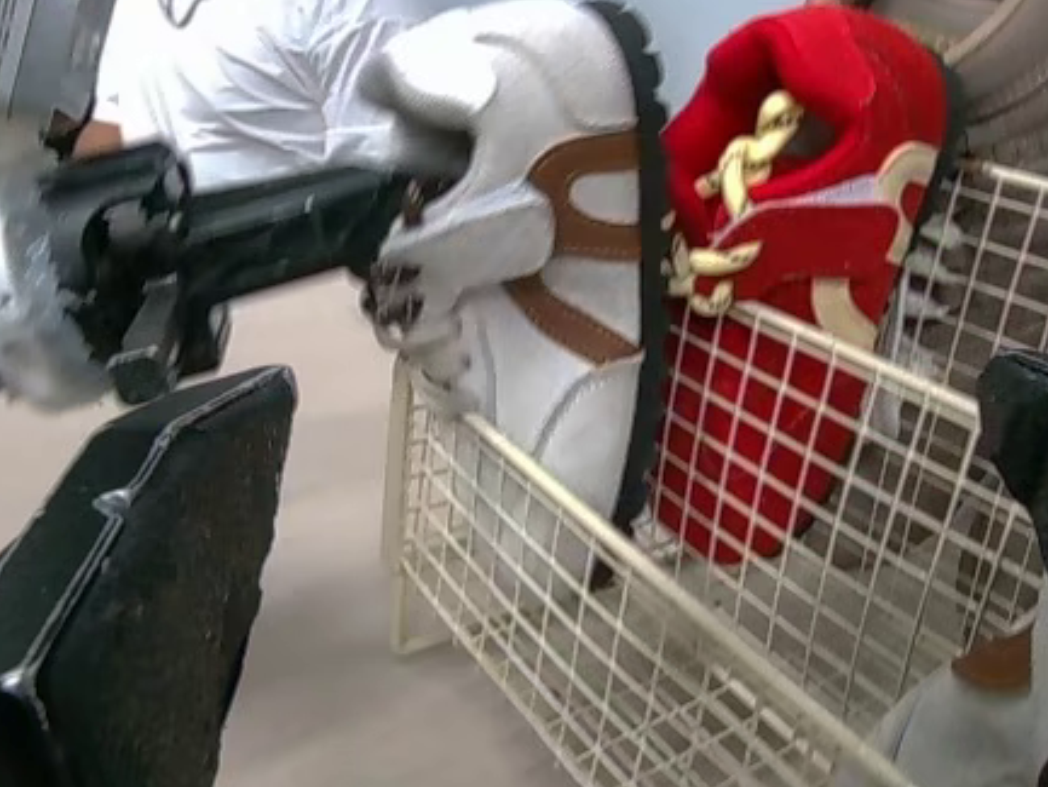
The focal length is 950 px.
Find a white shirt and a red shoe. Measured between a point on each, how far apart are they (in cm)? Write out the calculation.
White shirt: pixel (243, 90), depth ≈ 101.0 cm
Red shoe: pixel (802, 236), depth ≈ 23.2 cm
Offset across the image ≈ 45.1 cm
Depth offset = 101.0 - 23.2 = 77.8 cm
Total distance = sqrt(offset across the image^2 + depth offset^2) = sqrt(45.1^2 + 77.8^2) = 89.9 cm
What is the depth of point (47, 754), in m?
0.057
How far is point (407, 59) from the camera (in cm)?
22.1
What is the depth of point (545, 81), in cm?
22.2
